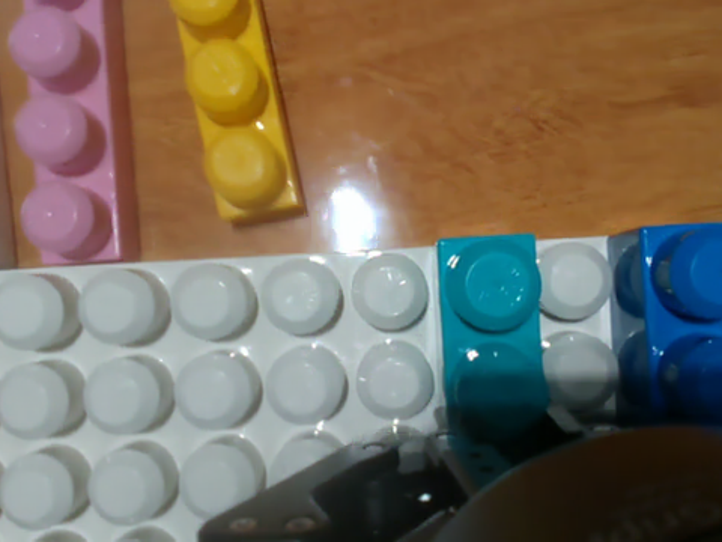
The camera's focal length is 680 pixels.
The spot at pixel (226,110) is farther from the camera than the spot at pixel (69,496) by 3.6 centimetres.
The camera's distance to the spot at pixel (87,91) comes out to 26.7 centimetres.
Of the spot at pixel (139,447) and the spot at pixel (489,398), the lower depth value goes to the spot at pixel (489,398).
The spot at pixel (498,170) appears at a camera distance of 27.6 centimetres.
